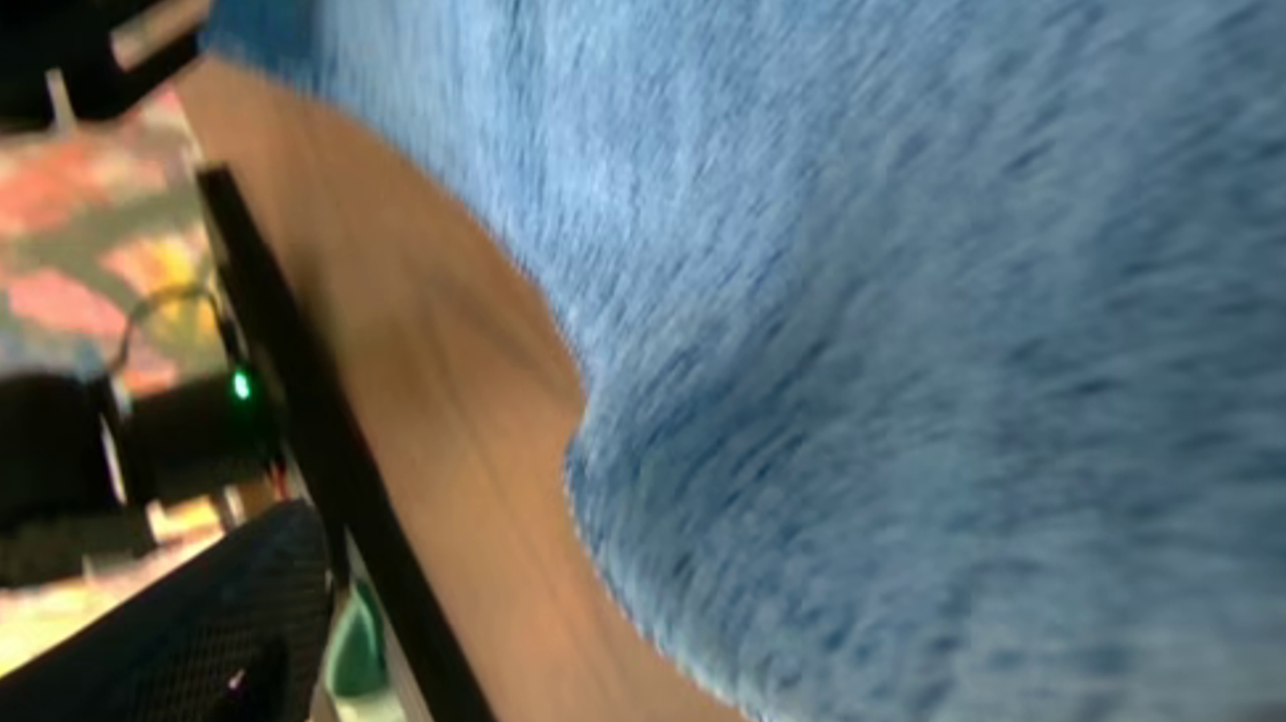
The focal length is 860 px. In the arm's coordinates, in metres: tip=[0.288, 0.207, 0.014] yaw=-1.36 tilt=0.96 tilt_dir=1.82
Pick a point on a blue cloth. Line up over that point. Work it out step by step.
Blue cloth: at (935, 83)
Spot straight below the gripper: (803, 468)
Offset right in the image ≈ 0.008 m
Offset up in the image ≈ 0.050 m
Image right, in the arm's axes = (cos(yaw), sin(yaw)) = (cos(-1.36), sin(-1.36)) = (0.209, -0.978)
Image up, in the arm's axes = (-sin(yaw), cos(yaw)) = (0.978, 0.209)
Move = offset right · image right + offset up · image up = 0.008 · (0.209, -0.978) + 0.050 · (0.978, 0.209) = (0.051, 0.003) m
New position = tip + move = (0.288, 0.207) + (0.051, 0.003) = (0.339, 0.210) m
Length of the move = √(0.051² + 0.003²) = 0.051 m
Lined up already (within 0.02 m)? 0.051 ≥ 0.02, so no
